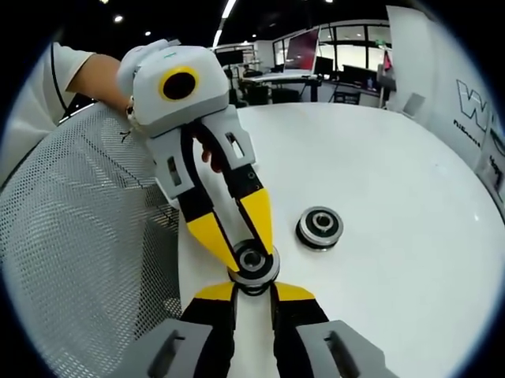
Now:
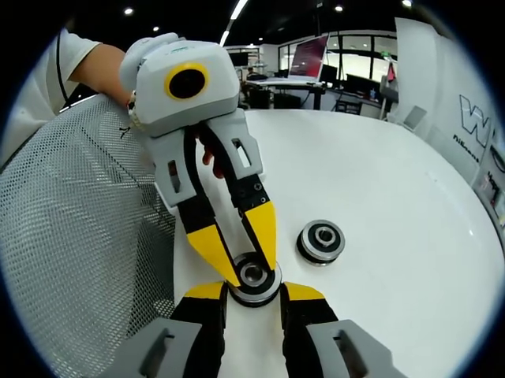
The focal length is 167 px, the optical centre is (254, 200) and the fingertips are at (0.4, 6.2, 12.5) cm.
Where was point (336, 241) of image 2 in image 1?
[334, 226]
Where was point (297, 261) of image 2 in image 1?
[296, 247]
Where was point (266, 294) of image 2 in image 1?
[265, 279]
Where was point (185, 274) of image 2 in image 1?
[189, 267]
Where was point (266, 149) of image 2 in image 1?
[263, 142]
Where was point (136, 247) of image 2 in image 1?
[141, 244]
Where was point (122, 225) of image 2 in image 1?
[128, 224]
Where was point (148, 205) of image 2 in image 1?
[152, 205]
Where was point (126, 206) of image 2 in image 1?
[131, 206]
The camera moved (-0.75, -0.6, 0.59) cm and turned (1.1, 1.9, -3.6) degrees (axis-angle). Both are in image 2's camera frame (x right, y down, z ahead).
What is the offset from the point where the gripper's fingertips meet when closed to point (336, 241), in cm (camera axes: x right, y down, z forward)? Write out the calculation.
Same point in image 1: (334, 226)
Lens distortion: too large to triangulate
Estimated depth ~ 13.3 cm
Right of the camera ~ 7.3 cm
Down from the camera ~ 3.6 cm
Offset = (right, down, depth) - fingertips = (7.3, 3.6, 13.3) - (0.4, 6.2, 12.5) = (6.9, -2.6, 0.8) cm
Between the fingers? no
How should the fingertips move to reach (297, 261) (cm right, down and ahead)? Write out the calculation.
Same point in image 1: (296, 247)
Lens distortion: small
Corrected for the turn = (296, 247) rotated by (-1.1, -1.9, 3.6) degrees = (287, 252)
Shift in x = 287 - 297 = -10 px
Pixels from centre = 287 - 254 = 33 px
Depth = (focal length * move right - pixels from centre * move ahead) / shift = (167 * (-0.75) - 33 * 0.59) / (-10) = (-125.25 - 19.47) / (-10) = -144.72 / (-10) = 14.5 cm
Right of the camera ~ 3.9 cm
Down from the camera ~ 5.6 cm
Offset = (right, down, depth) - fingertips = (3.9, 5.6, 14.5) - (0.4, 6.2, 12.5) = (3.5, -0.6, 2.0) cm
Between the fingers? no
